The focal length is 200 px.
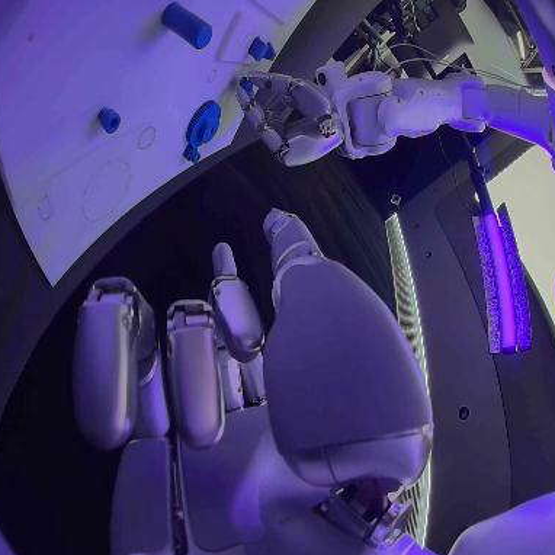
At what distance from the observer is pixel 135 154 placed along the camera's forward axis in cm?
16.4

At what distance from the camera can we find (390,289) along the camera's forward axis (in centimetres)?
196.1

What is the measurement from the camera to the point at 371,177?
7.903 ft

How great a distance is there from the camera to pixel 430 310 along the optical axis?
157.9cm

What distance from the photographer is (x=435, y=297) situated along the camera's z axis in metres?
1.594

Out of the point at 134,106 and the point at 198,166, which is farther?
the point at 198,166

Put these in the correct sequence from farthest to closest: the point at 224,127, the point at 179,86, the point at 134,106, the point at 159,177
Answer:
the point at 224,127, the point at 159,177, the point at 179,86, the point at 134,106

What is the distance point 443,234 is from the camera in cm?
176.3

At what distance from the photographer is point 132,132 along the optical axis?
141mm

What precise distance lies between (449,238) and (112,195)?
8.523ft

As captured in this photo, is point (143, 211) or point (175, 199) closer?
point (143, 211)

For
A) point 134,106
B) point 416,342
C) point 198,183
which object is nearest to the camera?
point 134,106

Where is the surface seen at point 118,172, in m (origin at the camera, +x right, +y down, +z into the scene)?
(-0.167, -0.091, 0.155)

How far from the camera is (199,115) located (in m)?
0.214

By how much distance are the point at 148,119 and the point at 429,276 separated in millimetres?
2387

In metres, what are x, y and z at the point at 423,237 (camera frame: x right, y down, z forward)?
(1.804, -0.416, 2.008)

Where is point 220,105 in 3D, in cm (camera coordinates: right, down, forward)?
(-8.6, -21.1, 24.8)

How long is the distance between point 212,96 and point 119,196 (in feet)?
0.524

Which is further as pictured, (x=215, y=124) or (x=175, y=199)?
(x=175, y=199)

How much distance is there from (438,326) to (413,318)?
0.287 meters

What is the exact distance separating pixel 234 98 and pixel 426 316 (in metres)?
2.114

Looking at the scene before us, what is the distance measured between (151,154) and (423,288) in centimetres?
233.4

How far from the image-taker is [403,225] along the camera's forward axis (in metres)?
2.392
